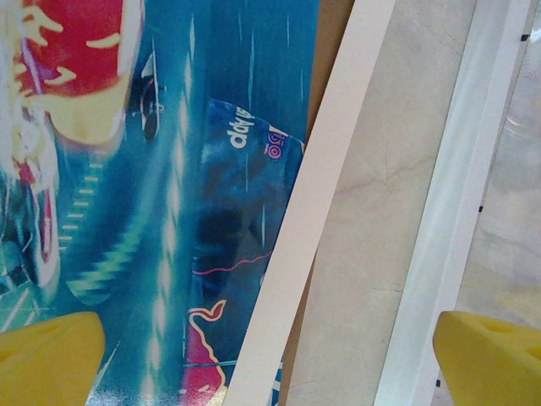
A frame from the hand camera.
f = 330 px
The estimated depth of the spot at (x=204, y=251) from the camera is 156 millimeters.
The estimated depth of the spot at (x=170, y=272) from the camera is 150 millimeters.
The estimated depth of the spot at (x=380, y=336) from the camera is 213 millimeters.
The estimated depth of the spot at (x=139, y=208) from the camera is 143 millimeters.
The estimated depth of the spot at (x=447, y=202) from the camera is 210 millimeters.
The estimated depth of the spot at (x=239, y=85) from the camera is 157 millimeters.
